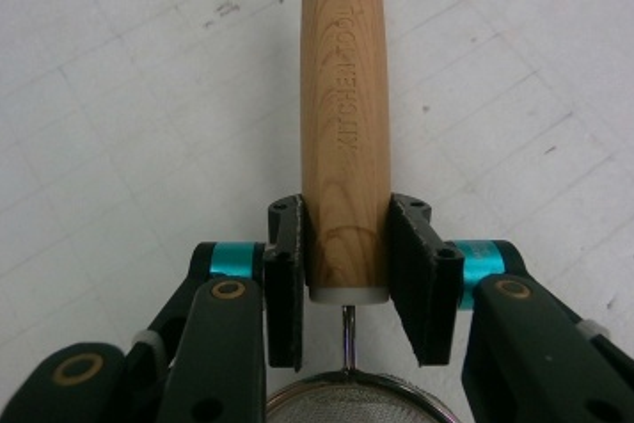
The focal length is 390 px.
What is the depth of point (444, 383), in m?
0.108
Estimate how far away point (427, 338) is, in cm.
7.0
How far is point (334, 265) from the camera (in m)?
0.082
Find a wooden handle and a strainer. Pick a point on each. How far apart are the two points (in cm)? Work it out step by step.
Wooden handle: at (343, 43), depth ≈ 9.0 cm
Strainer: at (345, 397), depth ≈ 9.3 cm
Offset across the image ≈ 8.4 cm
Depth offset = 9.3 - 9.0 = 0.3 cm
Total distance = √(offset across the image² + depth offset²) = √(8.4² + 0.3²) = 8.4 cm
